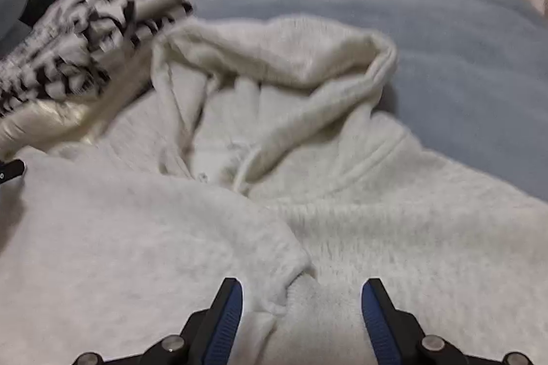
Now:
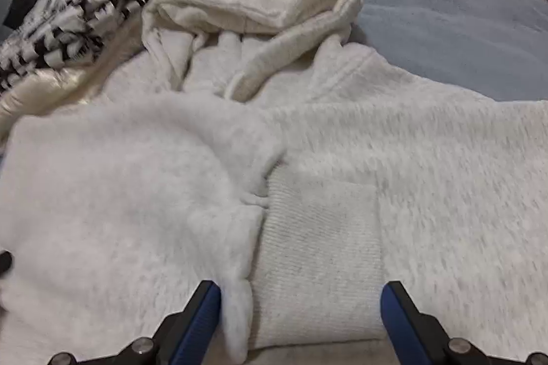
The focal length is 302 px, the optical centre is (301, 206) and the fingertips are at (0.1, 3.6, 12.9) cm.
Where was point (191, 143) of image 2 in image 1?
[209, 237]
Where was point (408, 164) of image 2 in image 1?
[428, 287]
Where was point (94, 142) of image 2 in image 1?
[104, 206]
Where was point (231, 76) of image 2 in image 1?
[247, 150]
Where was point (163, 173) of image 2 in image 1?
[178, 274]
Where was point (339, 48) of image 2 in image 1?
[369, 125]
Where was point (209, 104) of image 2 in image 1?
[236, 204]
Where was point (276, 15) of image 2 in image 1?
[300, 66]
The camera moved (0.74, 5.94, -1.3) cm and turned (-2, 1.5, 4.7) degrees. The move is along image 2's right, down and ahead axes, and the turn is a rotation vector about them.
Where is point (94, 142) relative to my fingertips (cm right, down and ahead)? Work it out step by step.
Match in image 1: (104, 206)
Lens distortion: too large to triangulate
Depth by eye ~ 18.6 cm
Right of the camera ~ -15.7 cm
Down from the camera ~ -4.9 cm
From the fingertips = (right, down, depth) - fingertips = (-15.7, -4.9, 18.6) - (0.1, 3.6, 12.9) = (-15.8, -8.5, 5.7) cm
Would the fingertips close on that exact spot? no
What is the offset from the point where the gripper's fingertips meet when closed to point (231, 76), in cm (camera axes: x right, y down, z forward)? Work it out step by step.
Match in image 1: (247, 150)
Lens distortion: too large to triangulate
Depth by eye ~ 21.6 cm
Right of the camera ~ -5.5 cm
Down from the camera ~ -10.1 cm
From the fingertips = (right, down, depth) - fingertips = (-5.5, -10.1, 21.6) - (0.1, 3.6, 12.9) = (-5.6, -13.7, 8.7) cm
Would the fingertips close on that exact spot? no
